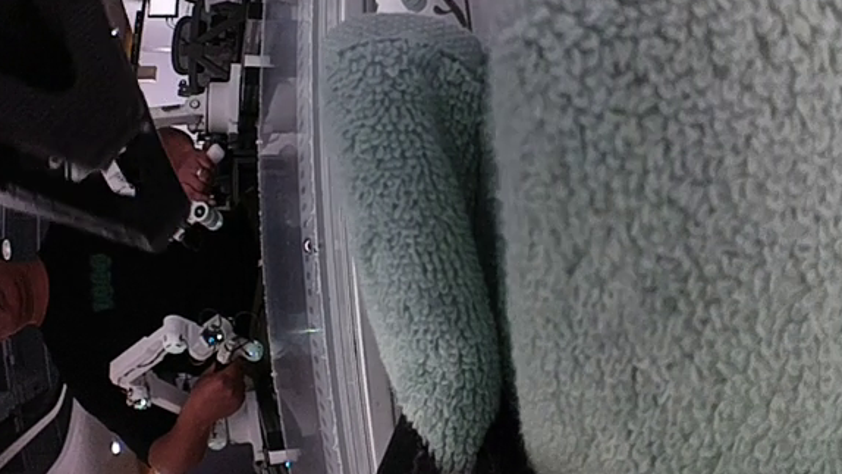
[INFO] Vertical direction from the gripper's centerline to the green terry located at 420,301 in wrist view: up
